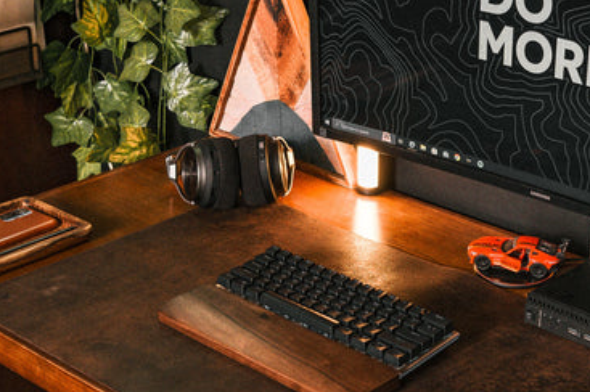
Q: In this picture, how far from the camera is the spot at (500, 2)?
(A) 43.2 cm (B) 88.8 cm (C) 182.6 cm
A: C
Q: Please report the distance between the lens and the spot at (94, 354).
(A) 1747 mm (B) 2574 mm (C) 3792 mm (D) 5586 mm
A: A
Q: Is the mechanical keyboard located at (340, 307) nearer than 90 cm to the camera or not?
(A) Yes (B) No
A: B
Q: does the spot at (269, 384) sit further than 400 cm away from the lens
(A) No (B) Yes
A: A
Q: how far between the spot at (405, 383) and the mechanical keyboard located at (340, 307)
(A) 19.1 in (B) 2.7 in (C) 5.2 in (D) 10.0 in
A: C
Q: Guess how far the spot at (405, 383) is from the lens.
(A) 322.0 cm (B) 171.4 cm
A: B
